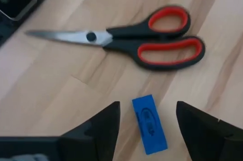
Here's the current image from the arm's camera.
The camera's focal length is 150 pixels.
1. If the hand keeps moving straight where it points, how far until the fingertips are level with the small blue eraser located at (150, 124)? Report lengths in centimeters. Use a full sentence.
The along-axis distance from the fingertips to the small blue eraser located at (150, 124) works out to 1.0 centimeters.
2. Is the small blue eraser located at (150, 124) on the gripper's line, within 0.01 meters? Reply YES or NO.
NO.
